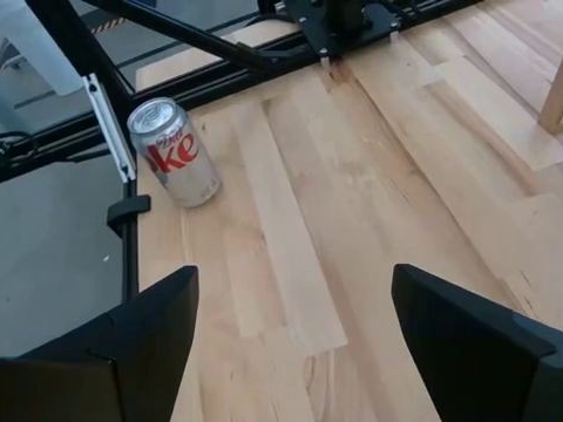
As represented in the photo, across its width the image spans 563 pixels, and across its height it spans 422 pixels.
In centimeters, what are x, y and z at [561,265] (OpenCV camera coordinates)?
(23.5, 4.6, 32.8)

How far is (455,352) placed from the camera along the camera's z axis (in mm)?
78

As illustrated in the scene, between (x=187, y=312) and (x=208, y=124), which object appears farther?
(x=208, y=124)

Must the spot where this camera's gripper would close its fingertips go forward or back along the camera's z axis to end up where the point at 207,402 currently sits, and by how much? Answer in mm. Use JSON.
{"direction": "forward", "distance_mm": 213}

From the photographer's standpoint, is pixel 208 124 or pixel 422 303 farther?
pixel 208 124

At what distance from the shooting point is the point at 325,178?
1.454 ft

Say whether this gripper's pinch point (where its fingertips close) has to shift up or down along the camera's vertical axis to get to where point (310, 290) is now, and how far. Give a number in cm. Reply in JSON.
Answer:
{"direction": "down", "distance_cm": 5.6}

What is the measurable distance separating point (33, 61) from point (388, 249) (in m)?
2.698

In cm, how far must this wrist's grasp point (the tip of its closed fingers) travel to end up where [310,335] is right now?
24.8

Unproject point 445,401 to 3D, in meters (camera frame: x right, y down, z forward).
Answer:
(0.035, 0.041, 0.083)

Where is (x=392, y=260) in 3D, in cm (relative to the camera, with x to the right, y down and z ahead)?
(10.4, 4.7, 36.4)

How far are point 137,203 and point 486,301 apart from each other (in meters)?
0.457

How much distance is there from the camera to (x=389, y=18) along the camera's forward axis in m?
0.558

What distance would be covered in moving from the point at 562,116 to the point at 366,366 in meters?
0.324

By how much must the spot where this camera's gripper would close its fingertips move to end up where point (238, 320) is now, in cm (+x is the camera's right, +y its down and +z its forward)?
(-4.7, 8.5, 25.2)

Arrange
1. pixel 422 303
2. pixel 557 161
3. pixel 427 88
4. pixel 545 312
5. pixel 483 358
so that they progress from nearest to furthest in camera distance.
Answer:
1. pixel 483 358
2. pixel 422 303
3. pixel 545 312
4. pixel 557 161
5. pixel 427 88

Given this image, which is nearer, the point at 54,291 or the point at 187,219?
the point at 187,219

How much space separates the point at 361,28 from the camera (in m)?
0.563

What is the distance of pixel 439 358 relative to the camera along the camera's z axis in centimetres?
8.5

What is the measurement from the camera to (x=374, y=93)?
0.511 meters

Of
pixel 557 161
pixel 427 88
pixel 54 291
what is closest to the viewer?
pixel 557 161

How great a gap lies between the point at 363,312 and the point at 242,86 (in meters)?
0.392

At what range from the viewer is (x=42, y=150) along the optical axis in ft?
1.940

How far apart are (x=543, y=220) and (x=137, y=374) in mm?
392

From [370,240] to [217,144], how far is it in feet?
0.838

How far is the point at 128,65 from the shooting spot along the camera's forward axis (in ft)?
8.158

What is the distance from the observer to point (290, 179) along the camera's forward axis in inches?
17.86
